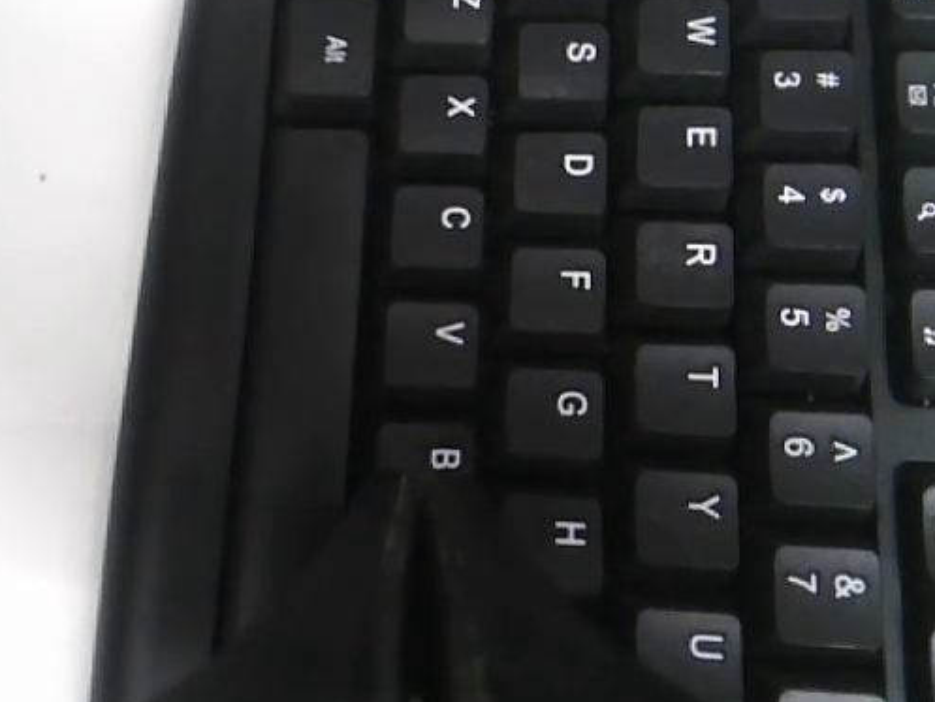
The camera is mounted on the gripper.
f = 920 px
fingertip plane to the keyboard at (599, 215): 0.041 m
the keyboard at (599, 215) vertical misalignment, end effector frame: up by 0.039 m
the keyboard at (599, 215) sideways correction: right by 0.029 m
